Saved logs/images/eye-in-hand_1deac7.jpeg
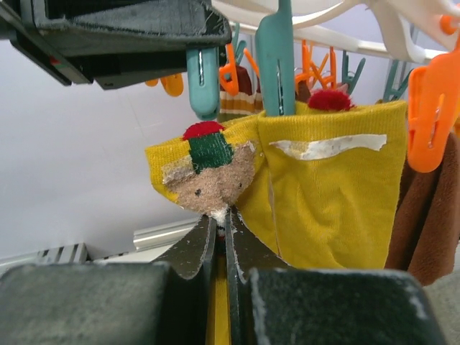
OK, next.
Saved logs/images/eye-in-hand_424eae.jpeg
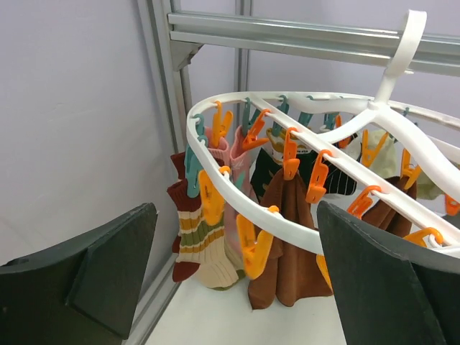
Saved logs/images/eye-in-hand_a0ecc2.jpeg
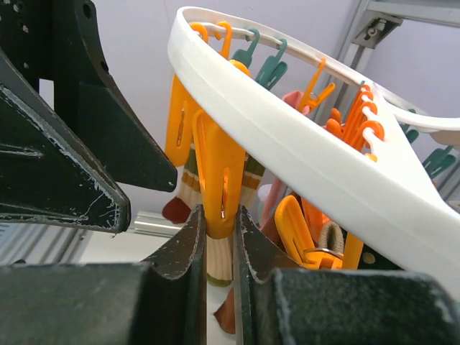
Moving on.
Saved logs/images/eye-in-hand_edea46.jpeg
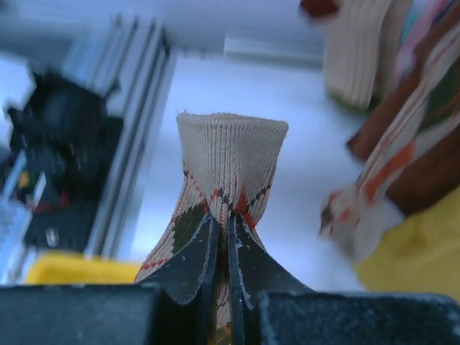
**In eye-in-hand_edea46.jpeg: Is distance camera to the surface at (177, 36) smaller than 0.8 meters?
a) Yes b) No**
a)

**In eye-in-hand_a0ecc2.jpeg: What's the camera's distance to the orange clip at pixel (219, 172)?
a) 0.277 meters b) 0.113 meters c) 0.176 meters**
b)

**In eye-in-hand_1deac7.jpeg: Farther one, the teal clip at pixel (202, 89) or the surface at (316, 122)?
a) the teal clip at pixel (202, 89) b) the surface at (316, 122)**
a)

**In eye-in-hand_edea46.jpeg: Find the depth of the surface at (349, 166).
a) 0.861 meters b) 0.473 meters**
b)

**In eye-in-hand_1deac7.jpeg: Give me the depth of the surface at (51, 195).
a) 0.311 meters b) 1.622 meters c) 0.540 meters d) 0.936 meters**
c)

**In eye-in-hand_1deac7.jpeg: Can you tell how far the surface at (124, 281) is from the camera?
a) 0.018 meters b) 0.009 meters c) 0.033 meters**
c)

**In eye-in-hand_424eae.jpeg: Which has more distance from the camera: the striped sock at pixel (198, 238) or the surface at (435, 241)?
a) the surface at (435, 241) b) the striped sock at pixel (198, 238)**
b)

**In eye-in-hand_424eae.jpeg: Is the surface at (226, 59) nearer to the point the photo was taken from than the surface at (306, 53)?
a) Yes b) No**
b)

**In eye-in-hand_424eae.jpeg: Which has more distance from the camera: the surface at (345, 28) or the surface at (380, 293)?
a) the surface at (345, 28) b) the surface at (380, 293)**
a)

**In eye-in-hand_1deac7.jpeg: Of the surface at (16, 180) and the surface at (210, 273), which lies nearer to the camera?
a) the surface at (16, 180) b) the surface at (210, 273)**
b)

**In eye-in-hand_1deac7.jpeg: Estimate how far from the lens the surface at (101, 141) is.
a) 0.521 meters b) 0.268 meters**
a)

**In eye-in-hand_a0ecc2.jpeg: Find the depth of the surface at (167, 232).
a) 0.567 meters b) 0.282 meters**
a)

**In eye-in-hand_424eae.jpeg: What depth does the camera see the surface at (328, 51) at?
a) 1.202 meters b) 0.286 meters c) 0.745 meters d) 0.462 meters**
b)

